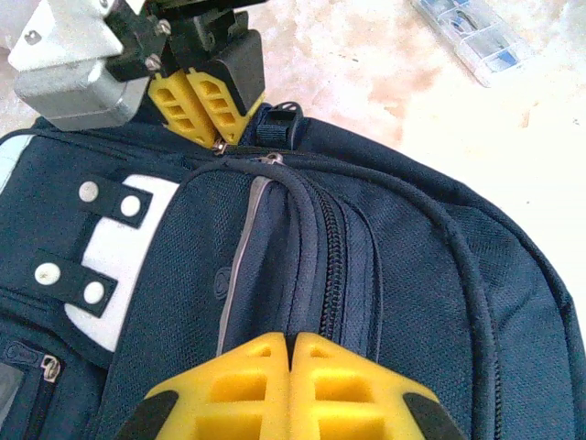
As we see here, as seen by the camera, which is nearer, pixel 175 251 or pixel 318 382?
pixel 318 382

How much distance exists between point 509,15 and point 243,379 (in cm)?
40.2

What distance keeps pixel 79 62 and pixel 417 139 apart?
253 millimetres

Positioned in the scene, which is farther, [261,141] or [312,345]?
[261,141]

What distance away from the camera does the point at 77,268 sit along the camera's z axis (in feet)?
0.77

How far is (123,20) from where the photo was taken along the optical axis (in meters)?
0.12

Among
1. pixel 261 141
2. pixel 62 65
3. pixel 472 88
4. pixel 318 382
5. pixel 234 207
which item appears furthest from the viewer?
pixel 472 88

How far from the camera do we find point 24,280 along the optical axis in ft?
0.79

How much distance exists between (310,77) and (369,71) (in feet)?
0.18

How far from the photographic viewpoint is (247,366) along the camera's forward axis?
74 millimetres

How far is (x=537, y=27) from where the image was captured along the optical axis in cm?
32.0

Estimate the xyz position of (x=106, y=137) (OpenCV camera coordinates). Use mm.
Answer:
(-138, -65, 274)

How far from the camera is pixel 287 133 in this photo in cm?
23.9

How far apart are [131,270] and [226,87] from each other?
12.8 cm

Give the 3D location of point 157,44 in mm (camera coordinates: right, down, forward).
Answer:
(-50, -69, 139)

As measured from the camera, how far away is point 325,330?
0.11m

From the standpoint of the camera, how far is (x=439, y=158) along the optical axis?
0.29 m

